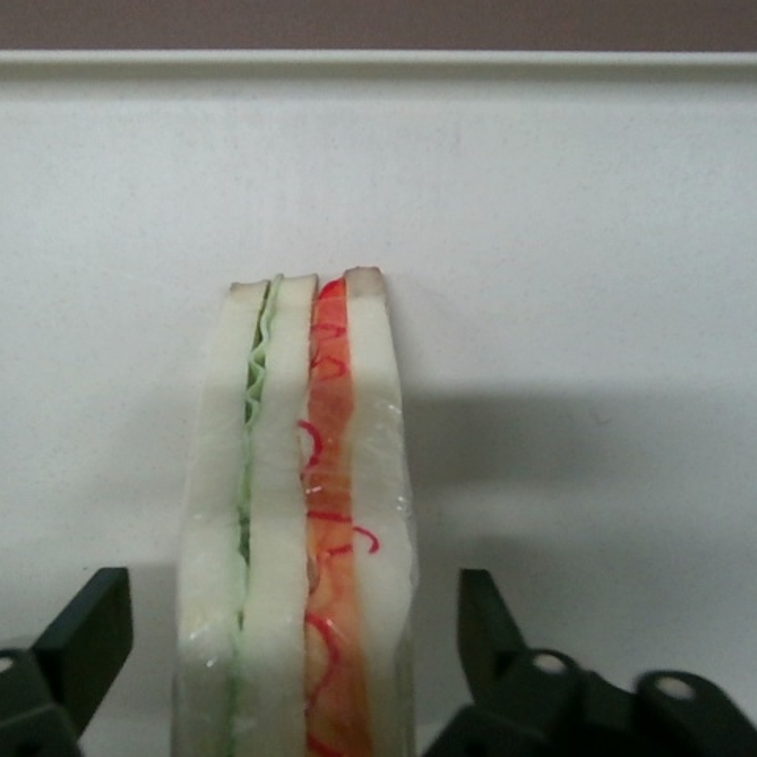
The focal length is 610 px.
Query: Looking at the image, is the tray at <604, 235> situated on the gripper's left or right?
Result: right
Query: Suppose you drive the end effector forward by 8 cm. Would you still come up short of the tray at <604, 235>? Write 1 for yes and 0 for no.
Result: 0
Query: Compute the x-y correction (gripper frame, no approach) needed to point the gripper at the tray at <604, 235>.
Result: right 9.3 cm; up 9.4 cm
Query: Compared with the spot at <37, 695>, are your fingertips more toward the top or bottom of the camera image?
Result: top
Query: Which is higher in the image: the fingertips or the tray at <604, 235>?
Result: the tray at <604, 235>
